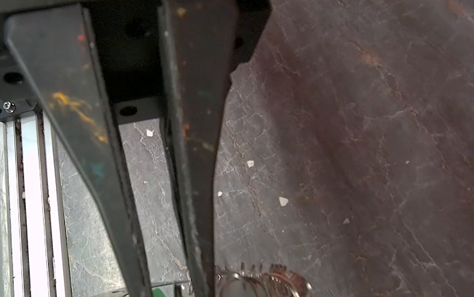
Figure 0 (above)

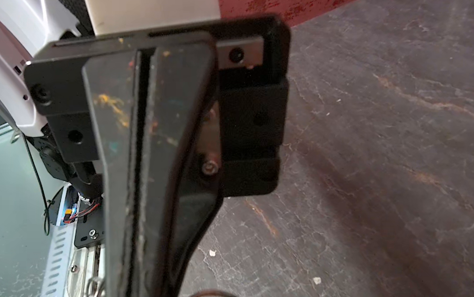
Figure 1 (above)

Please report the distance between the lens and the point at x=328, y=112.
It's about 0.471 m away.
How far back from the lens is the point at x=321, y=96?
I'd say 0.495 m.
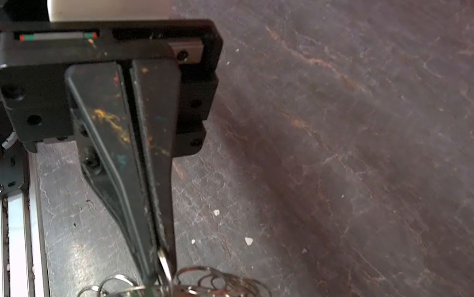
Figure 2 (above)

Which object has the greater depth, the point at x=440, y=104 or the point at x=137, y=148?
The point at x=440, y=104 is more distant.
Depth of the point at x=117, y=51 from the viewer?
Maybe 0.125 m.
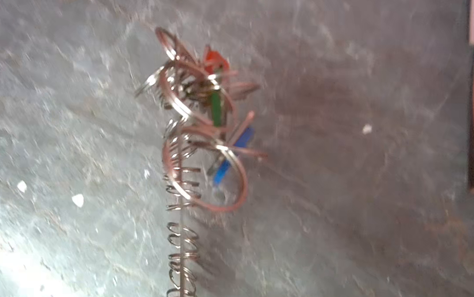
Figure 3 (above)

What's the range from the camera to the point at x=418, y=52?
0.290 m from the camera.
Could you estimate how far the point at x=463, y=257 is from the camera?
Close to 0.265 m.
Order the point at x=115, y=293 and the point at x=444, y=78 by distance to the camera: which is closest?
Pretty sure it's the point at x=115, y=293.
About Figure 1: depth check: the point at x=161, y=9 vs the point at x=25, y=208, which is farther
It would be the point at x=25, y=208.
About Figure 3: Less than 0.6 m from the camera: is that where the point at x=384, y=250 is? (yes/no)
Yes
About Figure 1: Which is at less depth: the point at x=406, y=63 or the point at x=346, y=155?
The point at x=346, y=155 is closer.
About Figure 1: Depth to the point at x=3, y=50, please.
0.280 m.
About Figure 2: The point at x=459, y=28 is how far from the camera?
Around 0.530 m.
